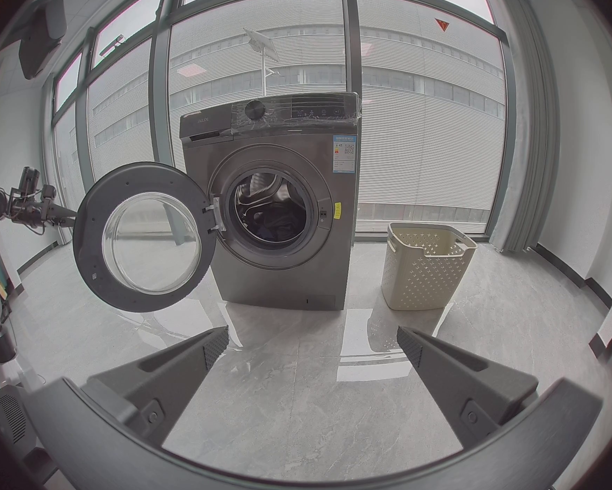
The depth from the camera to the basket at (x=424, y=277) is 66.6 cm.
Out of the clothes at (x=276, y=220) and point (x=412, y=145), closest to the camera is the clothes at (x=276, y=220).
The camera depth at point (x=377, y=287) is 93.7 cm.
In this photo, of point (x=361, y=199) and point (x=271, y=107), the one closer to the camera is point (x=271, y=107).
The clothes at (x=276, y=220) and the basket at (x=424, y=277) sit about 65.8 cm from each other.
